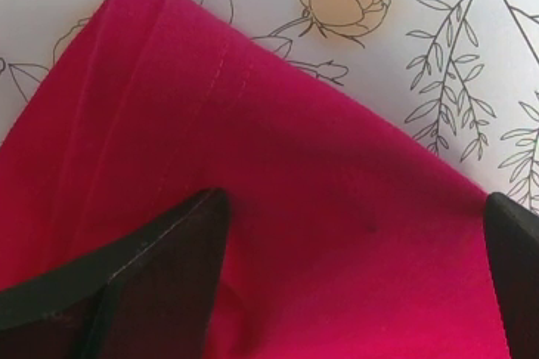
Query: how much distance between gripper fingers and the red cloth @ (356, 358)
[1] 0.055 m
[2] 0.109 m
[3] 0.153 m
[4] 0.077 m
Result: 1
